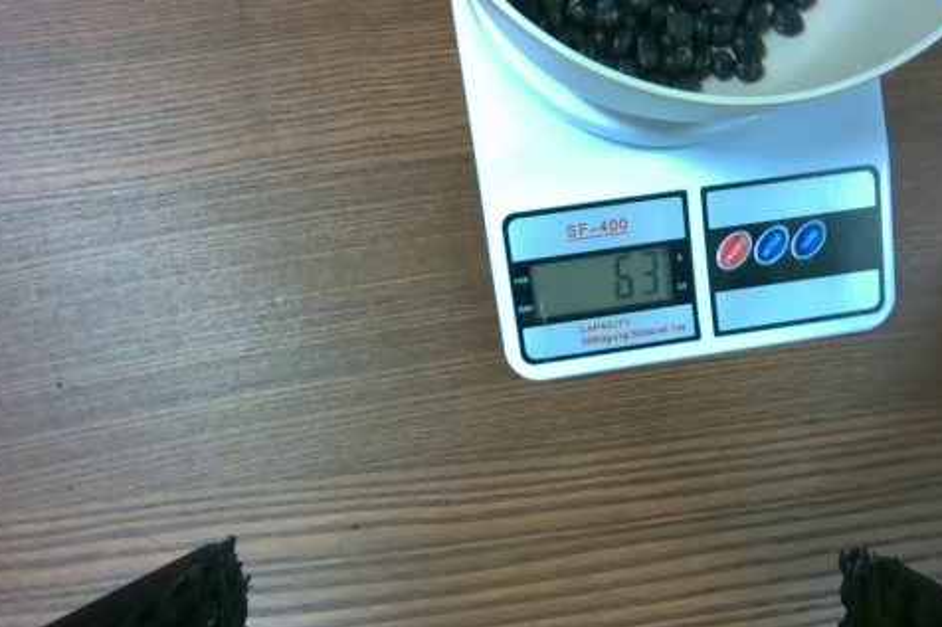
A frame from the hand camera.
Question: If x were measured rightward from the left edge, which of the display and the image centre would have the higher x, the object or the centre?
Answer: The object.

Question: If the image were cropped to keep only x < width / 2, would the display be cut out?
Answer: Yes.

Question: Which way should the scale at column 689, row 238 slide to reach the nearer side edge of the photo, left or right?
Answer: Right.

